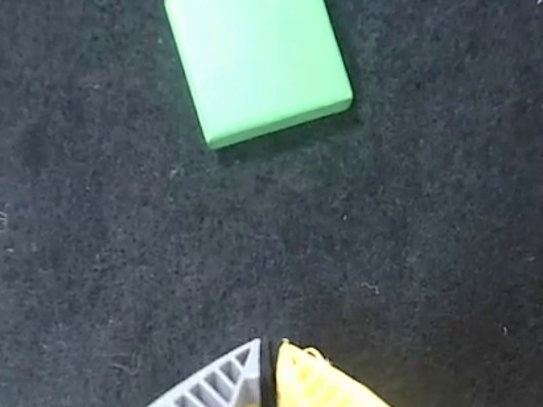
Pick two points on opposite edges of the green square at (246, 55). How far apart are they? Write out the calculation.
True span ~ 3.8 cm
Opposite edges: (186, 74), (331, 30)
Span in pixels = sqrt((331 - 186)**2 + (74 - 30)**2) = 152 px
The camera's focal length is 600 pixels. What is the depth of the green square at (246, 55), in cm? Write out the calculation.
Depth = focal length * true span / span in pixels = 600 * 3.8 / 152 = 15.0 cm
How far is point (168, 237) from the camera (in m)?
0.159
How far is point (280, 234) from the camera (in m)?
0.158
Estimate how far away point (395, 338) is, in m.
0.154
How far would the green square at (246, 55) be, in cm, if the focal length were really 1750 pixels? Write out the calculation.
Depth = focal length * true span / span in pixels = 1750 * 3.8 / 152 = 43.8 cm
